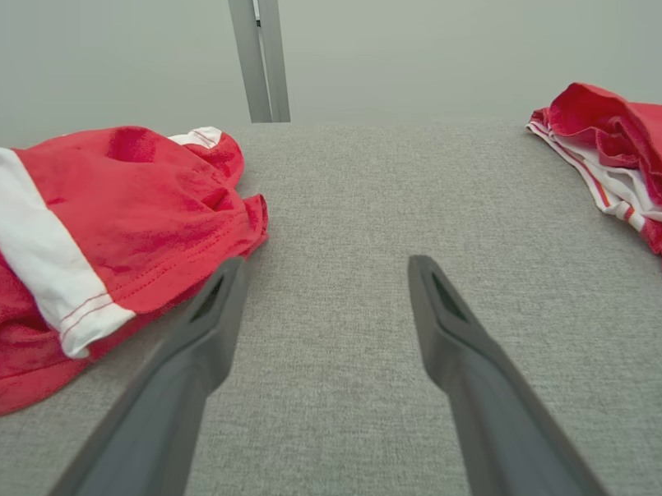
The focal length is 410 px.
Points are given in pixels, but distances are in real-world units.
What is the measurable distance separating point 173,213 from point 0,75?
81.6cm

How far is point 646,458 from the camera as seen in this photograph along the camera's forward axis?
154 millimetres

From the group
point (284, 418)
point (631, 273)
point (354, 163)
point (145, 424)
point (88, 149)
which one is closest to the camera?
point (145, 424)

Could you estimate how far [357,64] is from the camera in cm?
65.8

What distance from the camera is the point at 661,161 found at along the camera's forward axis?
239 mm

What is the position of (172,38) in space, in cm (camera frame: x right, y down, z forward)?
(-26.6, -35.3, 65.8)

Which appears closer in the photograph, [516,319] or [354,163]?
[516,319]

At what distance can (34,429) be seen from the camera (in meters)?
0.169

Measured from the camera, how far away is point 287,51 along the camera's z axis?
2.142 feet

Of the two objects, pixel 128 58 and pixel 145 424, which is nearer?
pixel 145 424

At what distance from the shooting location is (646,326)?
198mm

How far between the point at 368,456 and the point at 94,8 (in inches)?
31.06

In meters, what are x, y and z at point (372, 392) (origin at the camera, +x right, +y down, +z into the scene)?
(0.018, 0.062, 0.177)

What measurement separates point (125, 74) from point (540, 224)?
73.4cm

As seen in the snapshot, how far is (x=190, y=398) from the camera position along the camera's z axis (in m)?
0.071

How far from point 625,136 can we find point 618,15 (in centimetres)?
46.6

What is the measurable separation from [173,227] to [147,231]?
0.012 meters

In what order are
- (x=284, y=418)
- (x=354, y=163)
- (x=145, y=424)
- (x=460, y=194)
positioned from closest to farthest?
1. (x=145, y=424)
2. (x=284, y=418)
3. (x=460, y=194)
4. (x=354, y=163)

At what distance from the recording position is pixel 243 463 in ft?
0.517

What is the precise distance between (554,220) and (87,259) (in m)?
0.261

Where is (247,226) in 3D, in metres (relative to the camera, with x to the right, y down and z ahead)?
(-0.044, -0.011, 0.213)

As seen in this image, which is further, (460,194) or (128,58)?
(128,58)

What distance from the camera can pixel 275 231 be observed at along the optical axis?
0.258 metres
